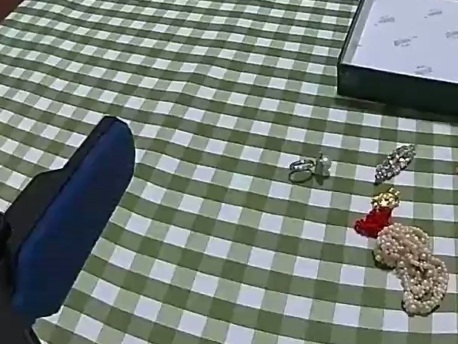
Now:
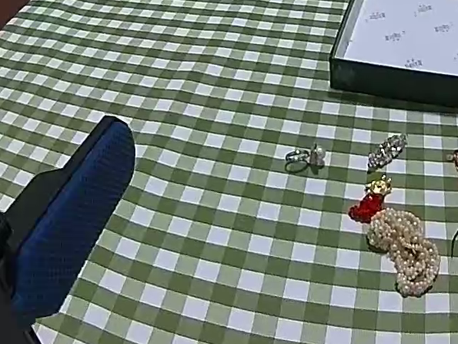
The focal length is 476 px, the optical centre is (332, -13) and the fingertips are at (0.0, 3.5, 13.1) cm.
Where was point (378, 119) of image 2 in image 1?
[386, 128]
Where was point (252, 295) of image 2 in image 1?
[252, 310]
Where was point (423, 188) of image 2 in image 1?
[432, 202]
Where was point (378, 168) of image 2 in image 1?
[385, 180]
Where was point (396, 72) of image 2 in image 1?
[405, 80]
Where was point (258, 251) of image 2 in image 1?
[258, 265]
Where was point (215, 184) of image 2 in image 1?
[216, 193]
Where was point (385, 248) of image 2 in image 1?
[391, 265]
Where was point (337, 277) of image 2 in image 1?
[341, 294]
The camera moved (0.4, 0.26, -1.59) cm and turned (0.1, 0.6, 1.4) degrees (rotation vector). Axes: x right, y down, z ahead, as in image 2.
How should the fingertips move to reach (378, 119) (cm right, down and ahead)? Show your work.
In image 1: (386, 128)
Lens distortion: small
Without the rotation = (386, 128) rotated by (-0.1, -0.6, -1.4) degrees = (384, 127)
Parallax in y = 127 - 119 = 8 px, too small to triangulate
Estimated depth ≈ 38.6 cm
Right of the camera ≈ 3.9 cm
Down from the camera ≈ 11.0 cm
Offset = (right, down, depth) - fingertips = (3.9, 11.0, 38.6) - (0.0, 3.5, 13.1) = (3.9, 7.5, 25.5) cm
Would the fingertips close on that exact spot? no
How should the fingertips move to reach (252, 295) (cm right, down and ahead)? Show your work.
In image 1: (252, 310)
Lens distortion: too large to triangulate
Estimated depth ≈ 24.1 cm
Right of the camera ≈ -4.8 cm
Down from the camera ≈ 18.6 cm
Offset = (right, down, depth) - fingertips = (-4.8, 18.6, 24.1) - (0.0, 3.5, 13.1) = (-4.8, 15.1, 11.0) cm
Would the fingertips close on that exact spot? no
